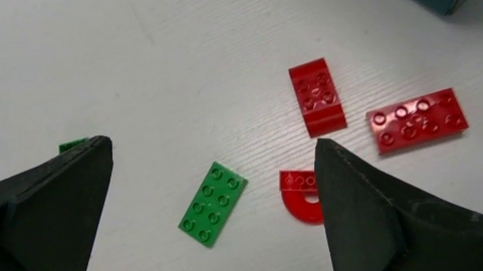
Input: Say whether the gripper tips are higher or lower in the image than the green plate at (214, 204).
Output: In the image, the gripper tips appear higher than the green plate at (214, 204).
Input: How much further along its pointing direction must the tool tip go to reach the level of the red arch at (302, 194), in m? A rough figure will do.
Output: Still 0.06 m.
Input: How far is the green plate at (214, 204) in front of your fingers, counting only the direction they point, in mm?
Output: Something like 60 mm.
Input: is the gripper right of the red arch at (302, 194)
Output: No.
